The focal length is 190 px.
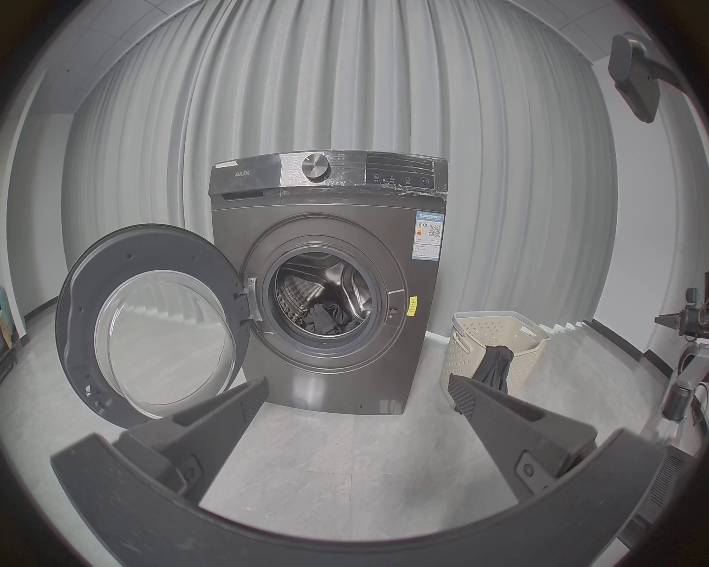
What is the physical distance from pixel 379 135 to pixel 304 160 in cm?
68.0

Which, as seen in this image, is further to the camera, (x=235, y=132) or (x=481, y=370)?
(x=235, y=132)

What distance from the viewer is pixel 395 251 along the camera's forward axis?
43.7cm

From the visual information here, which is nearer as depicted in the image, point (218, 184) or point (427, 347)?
point (218, 184)

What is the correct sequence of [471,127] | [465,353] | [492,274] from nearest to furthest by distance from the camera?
[465,353], [471,127], [492,274]

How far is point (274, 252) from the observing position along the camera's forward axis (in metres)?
0.461

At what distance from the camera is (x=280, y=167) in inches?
15.05

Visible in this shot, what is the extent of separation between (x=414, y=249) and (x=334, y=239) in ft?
0.616

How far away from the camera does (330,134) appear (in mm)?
825

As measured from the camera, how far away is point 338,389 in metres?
0.588

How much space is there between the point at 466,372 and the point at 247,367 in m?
0.773

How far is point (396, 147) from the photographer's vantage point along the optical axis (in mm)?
781

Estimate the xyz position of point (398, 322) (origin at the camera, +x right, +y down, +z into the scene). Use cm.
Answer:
(12.1, 10.5, 50.1)

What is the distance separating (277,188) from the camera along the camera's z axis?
1.289ft

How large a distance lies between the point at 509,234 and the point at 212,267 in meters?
1.392

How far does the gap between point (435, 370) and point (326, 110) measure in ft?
4.686

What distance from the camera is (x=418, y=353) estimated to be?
1.733 feet

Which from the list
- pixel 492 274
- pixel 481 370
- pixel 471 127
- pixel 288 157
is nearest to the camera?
pixel 288 157

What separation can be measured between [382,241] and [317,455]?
68.3 cm

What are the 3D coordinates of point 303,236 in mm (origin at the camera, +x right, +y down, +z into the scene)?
(-121, -111, 446)

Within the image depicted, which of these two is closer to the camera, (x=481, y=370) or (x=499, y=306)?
(x=481, y=370)

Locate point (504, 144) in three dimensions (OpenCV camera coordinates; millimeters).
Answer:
(822, -754, 733)

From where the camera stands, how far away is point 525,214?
861 millimetres
